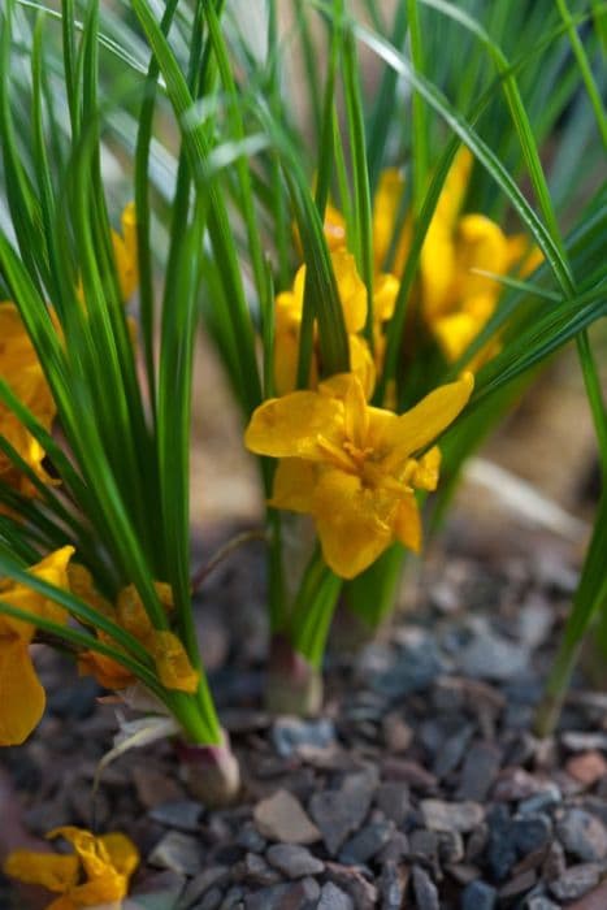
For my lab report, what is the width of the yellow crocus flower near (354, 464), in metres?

0.040 metres

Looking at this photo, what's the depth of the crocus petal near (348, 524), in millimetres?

319 millimetres

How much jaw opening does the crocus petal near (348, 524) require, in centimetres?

1.2 centimetres

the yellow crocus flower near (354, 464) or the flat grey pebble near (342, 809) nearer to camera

the yellow crocus flower

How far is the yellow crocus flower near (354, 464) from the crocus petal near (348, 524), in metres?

0.012 metres

